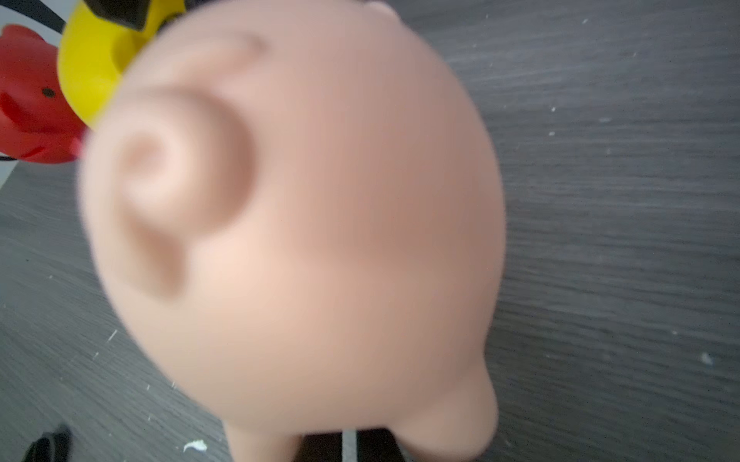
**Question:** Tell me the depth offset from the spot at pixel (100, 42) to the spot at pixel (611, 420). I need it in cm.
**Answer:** Roughly -4.7 cm.

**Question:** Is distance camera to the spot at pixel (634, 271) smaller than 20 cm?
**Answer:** yes

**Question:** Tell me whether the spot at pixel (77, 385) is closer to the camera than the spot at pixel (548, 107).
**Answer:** no

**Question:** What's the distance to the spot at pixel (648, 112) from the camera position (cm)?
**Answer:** It's roughly 11.8 cm from the lens.

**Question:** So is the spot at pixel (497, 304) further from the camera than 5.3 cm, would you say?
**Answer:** yes

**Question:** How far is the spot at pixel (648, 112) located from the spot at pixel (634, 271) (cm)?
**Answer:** 7.1 cm

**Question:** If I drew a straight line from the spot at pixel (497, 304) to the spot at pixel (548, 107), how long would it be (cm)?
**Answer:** That's roughly 10.0 cm.

